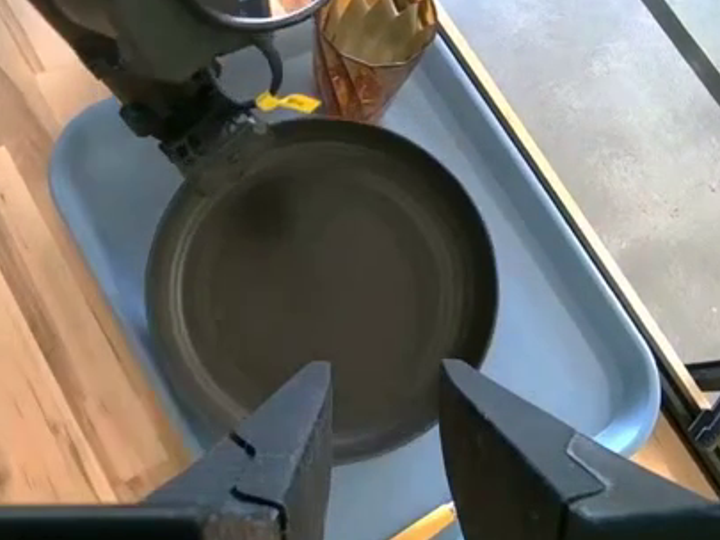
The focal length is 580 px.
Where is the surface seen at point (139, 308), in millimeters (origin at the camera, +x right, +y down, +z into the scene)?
(-168, 29, 430)

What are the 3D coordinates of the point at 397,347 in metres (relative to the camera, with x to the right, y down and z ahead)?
(0.029, 0.061, 0.451)

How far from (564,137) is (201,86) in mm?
1430

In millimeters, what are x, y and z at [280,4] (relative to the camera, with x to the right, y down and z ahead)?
(-74, -243, 530)

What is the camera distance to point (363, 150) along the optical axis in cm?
45.0

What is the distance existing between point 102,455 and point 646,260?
4.834 feet

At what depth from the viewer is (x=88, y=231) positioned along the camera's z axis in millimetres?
430

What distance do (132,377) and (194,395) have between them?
0.06 meters

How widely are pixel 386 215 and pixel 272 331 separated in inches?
5.00

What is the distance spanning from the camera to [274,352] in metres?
0.43

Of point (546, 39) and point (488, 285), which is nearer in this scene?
point (488, 285)

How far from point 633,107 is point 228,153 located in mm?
1636

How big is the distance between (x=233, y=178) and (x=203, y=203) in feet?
0.34

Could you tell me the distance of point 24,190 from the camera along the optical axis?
0.44 meters

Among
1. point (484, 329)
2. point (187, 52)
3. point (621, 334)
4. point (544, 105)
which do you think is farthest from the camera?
point (544, 105)

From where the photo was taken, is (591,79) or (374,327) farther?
(591,79)

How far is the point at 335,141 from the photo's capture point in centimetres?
44.3

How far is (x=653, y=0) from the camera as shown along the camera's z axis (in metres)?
1.79

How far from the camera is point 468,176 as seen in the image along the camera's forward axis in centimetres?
51.6

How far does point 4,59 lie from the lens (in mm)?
467

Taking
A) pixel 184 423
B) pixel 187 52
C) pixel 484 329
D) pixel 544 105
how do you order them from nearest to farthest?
pixel 187 52
pixel 184 423
pixel 484 329
pixel 544 105

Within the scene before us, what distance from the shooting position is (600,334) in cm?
49.3

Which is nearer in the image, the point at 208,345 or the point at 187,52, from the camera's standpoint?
the point at 187,52
